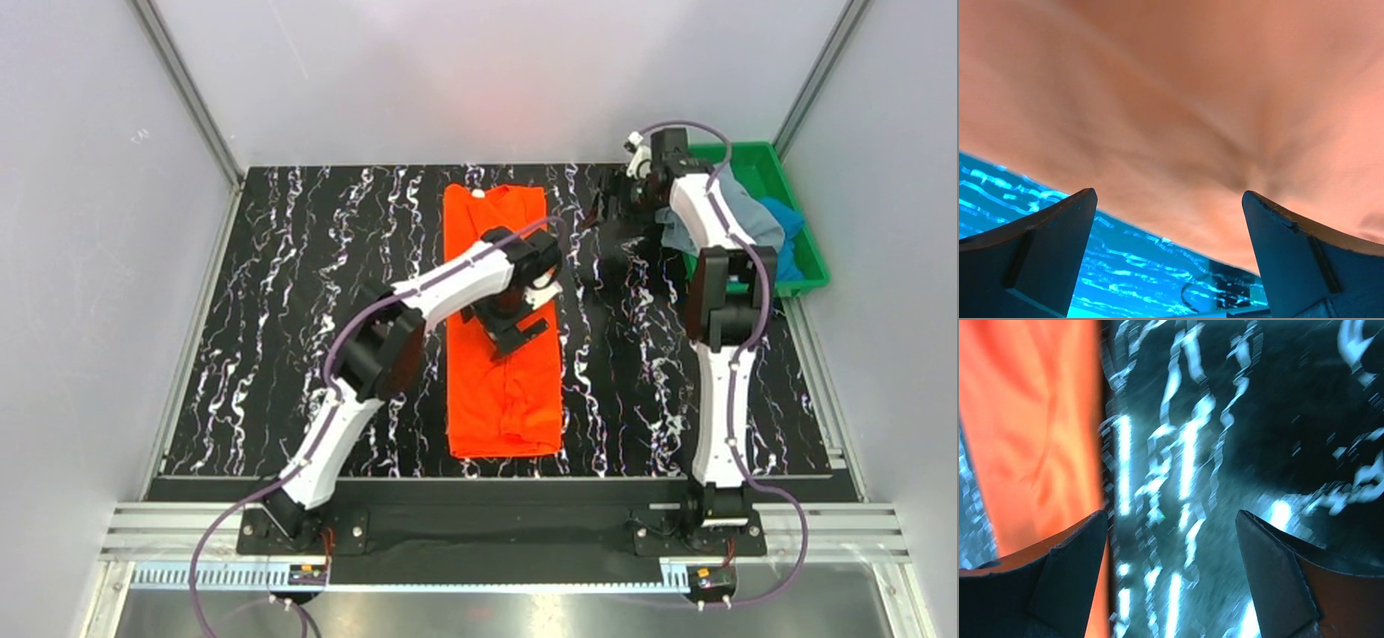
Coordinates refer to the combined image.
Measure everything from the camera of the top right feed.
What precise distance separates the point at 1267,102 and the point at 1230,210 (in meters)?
0.089

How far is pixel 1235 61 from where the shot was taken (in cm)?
9.9

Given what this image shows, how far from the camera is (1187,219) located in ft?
0.625

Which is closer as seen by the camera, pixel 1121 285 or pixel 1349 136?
pixel 1349 136

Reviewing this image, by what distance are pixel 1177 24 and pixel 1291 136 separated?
72mm

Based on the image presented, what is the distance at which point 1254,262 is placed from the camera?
22.2 centimetres

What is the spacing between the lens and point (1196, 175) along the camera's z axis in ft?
0.507

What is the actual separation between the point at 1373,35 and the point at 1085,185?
0.553 feet

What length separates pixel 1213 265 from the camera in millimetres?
260

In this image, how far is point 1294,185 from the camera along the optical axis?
0.149 metres

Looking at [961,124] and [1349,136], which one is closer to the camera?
[1349,136]

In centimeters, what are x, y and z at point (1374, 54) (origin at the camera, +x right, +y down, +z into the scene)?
(7.1, -3.8, 9.0)

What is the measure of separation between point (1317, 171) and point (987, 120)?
183mm

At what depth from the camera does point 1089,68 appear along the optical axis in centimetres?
11.1

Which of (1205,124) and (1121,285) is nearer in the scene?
(1205,124)

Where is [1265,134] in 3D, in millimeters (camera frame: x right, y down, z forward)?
(44, -13, 124)

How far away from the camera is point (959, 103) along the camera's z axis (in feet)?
0.449
